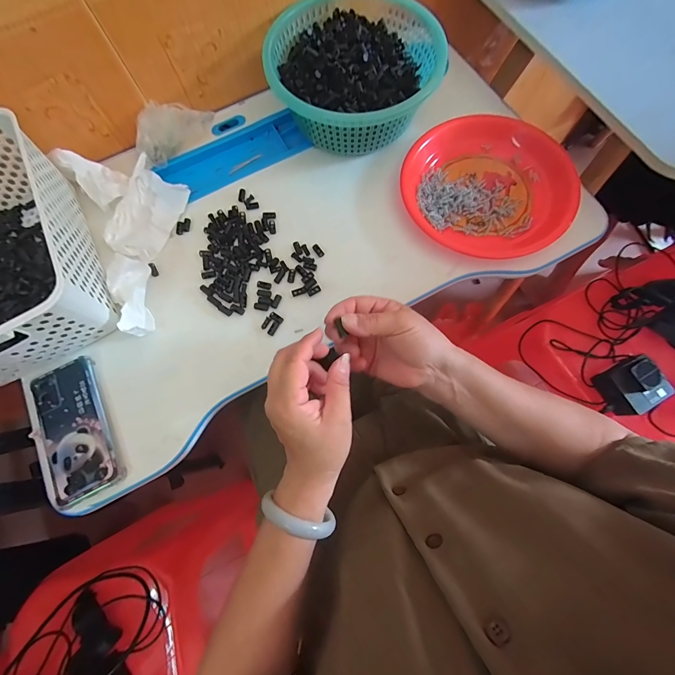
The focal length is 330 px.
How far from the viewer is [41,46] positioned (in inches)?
16.06

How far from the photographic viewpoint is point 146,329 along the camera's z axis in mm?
422

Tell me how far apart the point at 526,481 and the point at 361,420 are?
0.767ft

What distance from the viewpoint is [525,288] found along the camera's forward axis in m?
1.169

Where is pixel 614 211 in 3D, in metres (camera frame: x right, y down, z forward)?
(0.821, -0.374, 0.975)

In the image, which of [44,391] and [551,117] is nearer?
[44,391]

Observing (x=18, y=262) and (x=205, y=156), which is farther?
(x=205, y=156)

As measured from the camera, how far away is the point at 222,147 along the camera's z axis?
544mm

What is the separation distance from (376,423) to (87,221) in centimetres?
52.7

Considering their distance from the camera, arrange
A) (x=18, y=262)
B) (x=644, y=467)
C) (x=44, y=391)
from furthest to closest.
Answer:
1. (x=18, y=262)
2. (x=44, y=391)
3. (x=644, y=467)

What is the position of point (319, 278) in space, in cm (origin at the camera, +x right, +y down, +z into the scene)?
(-2.4, -8.0, 44.2)

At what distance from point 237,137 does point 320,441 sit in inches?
20.80

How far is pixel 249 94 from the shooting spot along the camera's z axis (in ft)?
1.838

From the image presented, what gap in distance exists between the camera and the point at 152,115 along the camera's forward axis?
47.6 cm

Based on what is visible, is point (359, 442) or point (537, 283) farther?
point (537, 283)

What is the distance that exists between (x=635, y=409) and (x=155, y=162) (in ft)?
2.832

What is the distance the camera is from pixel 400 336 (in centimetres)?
29.8

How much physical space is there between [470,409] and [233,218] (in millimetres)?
403

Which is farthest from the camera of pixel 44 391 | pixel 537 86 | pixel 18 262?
pixel 537 86

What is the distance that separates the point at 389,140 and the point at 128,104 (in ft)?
1.308

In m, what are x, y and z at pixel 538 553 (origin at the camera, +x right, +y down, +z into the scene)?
(0.135, 0.146, 0.221)

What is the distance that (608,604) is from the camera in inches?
7.28

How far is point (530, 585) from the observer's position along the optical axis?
208 millimetres
